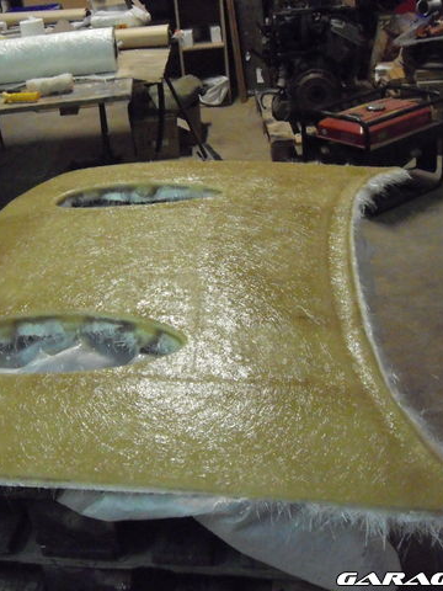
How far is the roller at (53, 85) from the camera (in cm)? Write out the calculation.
Edges: (26, 89), (74, 80)
True size ≈ 22.0 cm
Apparent size = sqrt((74 - 26)^2 + (89 - 80)^2) = 49 px
Focal length ≈ 840 px
Depth = focal length * true size / apparent size = 840 * 22.0 / 49 = 377.1 cm
